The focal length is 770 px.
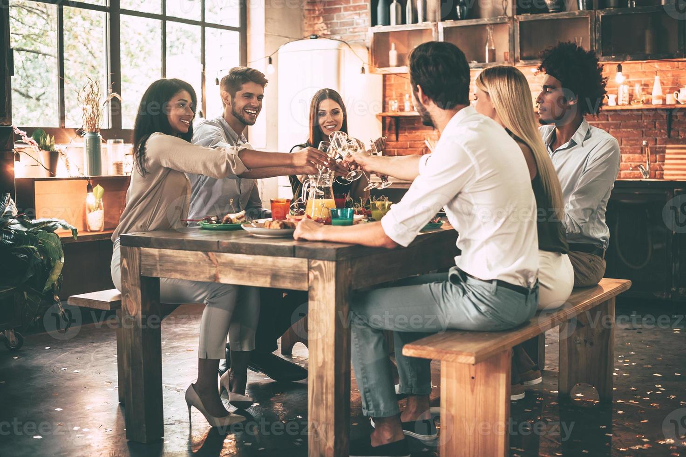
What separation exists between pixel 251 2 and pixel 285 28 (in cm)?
43

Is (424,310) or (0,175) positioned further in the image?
(0,175)

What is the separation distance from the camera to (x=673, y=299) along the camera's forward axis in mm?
5438

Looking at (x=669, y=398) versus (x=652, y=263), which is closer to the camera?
(x=669, y=398)

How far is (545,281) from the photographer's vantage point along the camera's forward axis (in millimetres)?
2703

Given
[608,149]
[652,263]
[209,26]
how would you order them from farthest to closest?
[209,26] → [652,263] → [608,149]

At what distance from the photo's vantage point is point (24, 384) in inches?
143

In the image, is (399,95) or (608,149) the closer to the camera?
(608,149)

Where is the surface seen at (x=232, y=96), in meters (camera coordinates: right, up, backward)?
(-0.55, 0.65, -3.84)

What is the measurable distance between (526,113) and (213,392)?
1.53 m

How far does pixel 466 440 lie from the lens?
2424 mm

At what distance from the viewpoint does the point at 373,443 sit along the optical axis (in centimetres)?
264

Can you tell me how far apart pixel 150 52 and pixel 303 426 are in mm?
4135

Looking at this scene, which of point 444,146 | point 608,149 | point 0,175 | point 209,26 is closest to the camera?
point 444,146

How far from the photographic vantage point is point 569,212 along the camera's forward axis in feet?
10.7

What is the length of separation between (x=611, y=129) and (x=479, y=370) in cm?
443

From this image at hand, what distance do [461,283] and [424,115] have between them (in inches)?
22.8

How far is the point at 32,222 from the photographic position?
4.20m

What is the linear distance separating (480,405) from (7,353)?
2.89 metres

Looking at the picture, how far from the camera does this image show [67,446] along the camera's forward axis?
2805mm

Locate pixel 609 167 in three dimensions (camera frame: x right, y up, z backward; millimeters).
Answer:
(1147, 263, -3330)

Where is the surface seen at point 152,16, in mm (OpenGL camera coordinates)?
(-1536, 1715, -6262)

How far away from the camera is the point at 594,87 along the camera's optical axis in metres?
3.54
